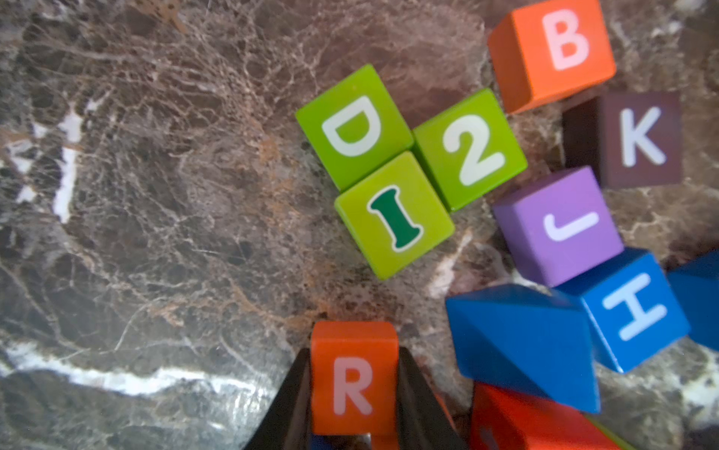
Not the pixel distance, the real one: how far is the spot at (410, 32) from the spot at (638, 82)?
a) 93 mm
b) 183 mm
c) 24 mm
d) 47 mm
a)
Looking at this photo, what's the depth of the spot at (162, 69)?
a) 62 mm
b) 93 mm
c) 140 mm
b)
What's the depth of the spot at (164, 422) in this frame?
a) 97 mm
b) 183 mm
a)
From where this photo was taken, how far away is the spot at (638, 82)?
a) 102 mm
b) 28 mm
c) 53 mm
a)
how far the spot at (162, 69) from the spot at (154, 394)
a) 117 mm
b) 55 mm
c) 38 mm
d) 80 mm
a)
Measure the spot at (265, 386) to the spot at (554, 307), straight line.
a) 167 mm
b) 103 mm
b)
